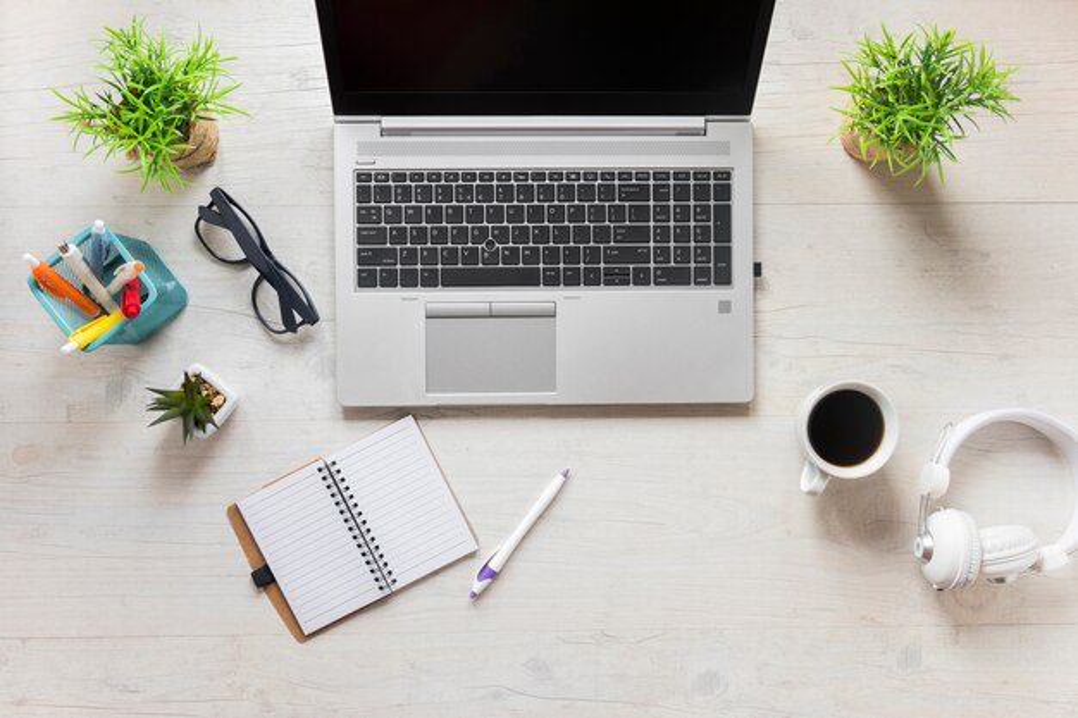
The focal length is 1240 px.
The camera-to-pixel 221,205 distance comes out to 106.9 centimetres.
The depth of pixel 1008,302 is 110.9 centimetres.
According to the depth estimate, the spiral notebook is 108.5 centimetres from the camera.
